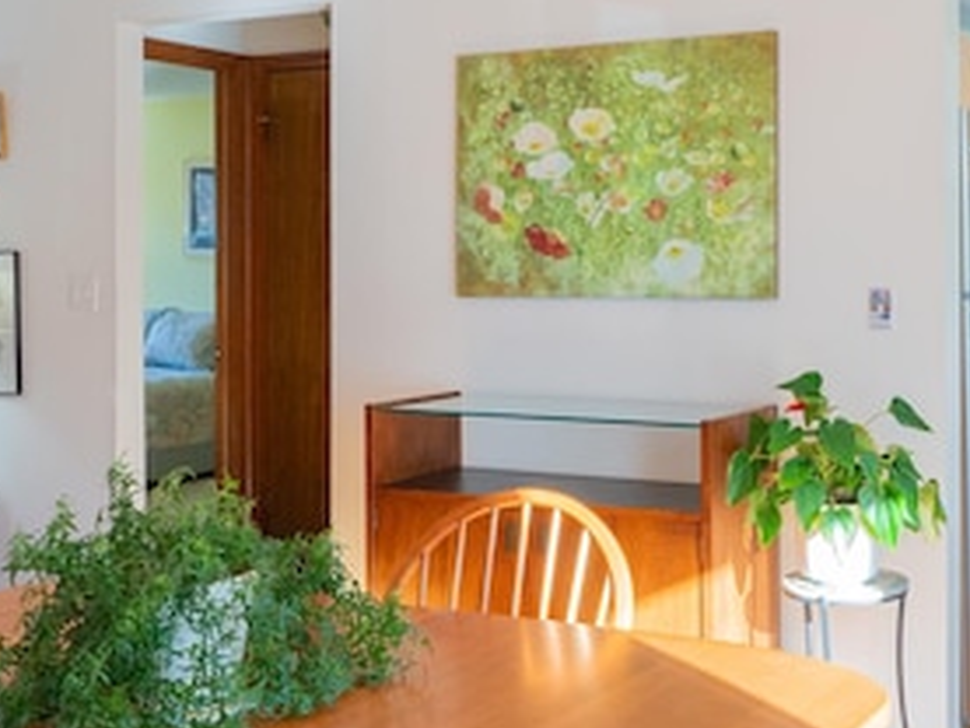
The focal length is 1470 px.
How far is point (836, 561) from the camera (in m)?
3.34
